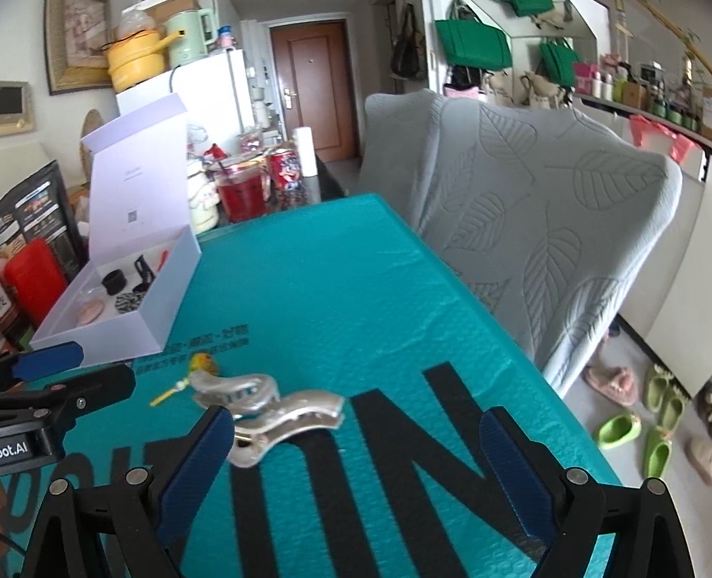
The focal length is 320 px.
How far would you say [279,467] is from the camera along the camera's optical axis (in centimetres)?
18.9

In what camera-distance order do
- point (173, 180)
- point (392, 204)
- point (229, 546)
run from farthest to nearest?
point (392, 204) > point (173, 180) > point (229, 546)

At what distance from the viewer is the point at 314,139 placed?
3662 millimetres

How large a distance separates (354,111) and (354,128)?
0.225 m

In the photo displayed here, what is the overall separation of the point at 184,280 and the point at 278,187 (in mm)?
374

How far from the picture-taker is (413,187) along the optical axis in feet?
2.480

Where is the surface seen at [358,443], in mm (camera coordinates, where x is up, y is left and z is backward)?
(-105, -2, -199)

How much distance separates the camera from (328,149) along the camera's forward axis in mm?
3772

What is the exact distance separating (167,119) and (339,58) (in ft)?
12.129

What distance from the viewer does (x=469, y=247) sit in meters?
0.484

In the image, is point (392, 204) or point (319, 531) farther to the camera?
point (392, 204)

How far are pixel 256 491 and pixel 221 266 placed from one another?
321 millimetres

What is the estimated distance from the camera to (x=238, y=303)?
34.7cm

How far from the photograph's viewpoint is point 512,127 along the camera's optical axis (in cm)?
42.3

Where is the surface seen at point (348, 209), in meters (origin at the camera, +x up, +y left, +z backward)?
(0.124, 0.012, -0.487)

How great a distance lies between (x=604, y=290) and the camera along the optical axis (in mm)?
283

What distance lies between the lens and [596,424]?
2.750ft

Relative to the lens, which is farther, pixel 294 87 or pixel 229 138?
pixel 294 87

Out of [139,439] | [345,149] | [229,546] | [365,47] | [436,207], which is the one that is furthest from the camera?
[345,149]

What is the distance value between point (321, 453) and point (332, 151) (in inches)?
160.31

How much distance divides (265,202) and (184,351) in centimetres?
34.4

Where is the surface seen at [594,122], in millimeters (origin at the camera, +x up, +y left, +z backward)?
(250, -339, -316)

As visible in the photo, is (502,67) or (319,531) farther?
(502,67)
